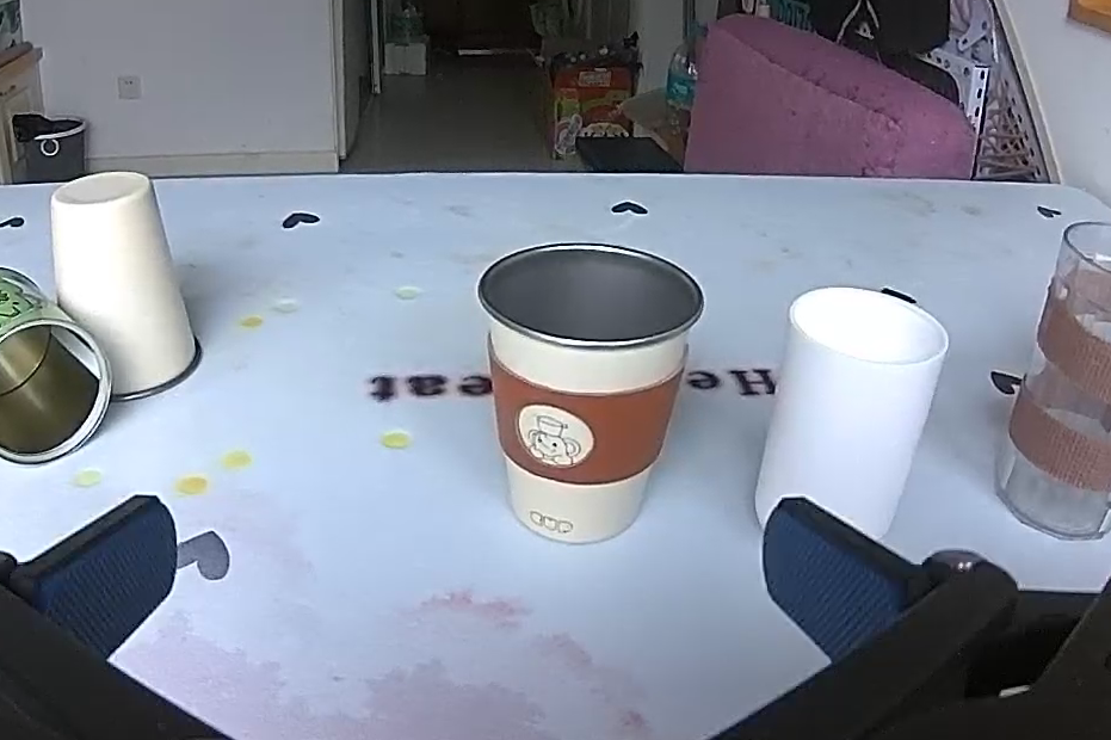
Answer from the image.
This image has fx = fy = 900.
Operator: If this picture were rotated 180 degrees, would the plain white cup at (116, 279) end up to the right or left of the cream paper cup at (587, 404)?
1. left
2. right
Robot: 2
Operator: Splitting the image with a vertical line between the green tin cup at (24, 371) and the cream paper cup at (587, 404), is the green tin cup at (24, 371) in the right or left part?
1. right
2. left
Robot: 2
